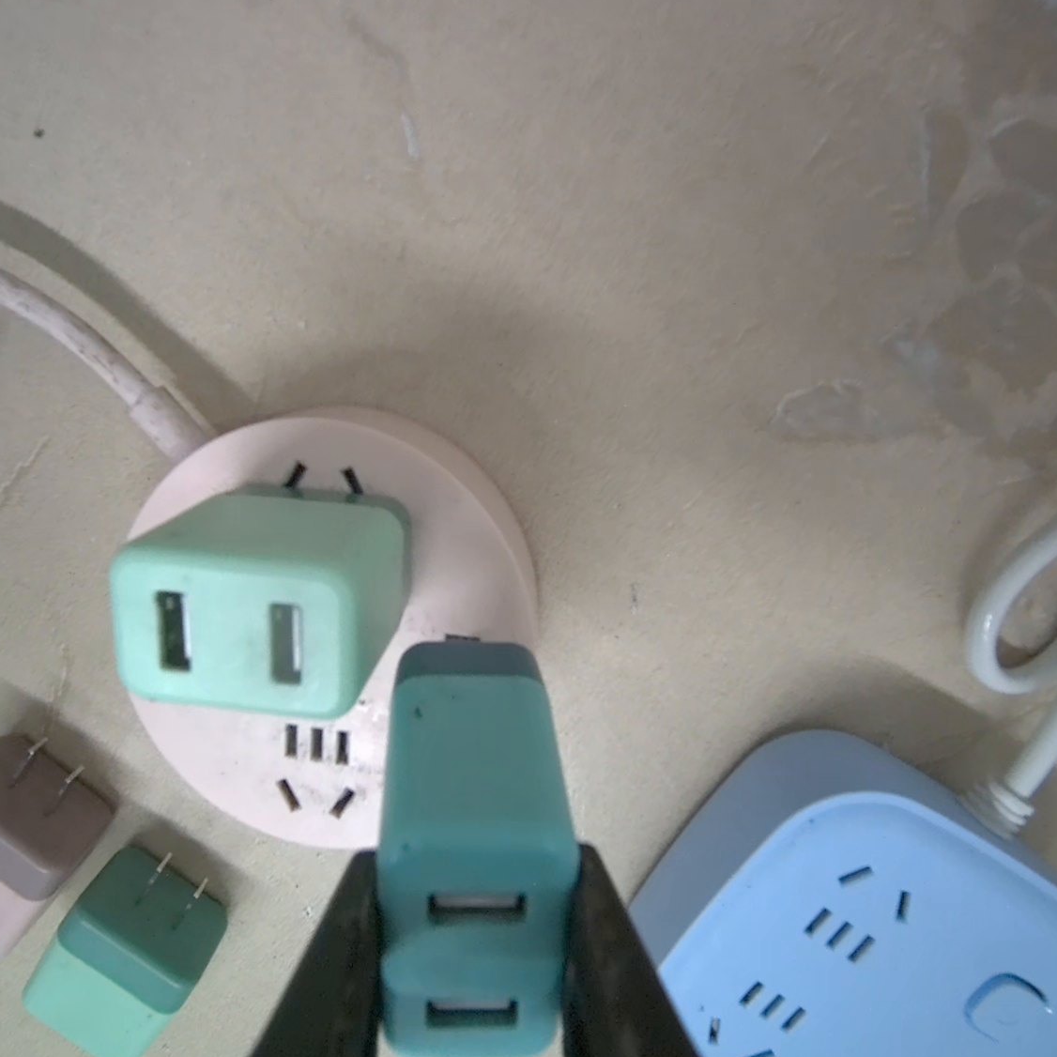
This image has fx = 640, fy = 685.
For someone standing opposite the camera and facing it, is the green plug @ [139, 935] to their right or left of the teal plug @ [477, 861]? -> right
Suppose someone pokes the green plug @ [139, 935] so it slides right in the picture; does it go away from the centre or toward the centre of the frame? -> toward the centre
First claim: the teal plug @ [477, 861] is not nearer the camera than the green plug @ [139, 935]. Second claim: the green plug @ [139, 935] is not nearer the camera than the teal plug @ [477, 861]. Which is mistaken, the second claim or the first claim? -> the first claim
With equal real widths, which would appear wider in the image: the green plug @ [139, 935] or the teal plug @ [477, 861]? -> the teal plug
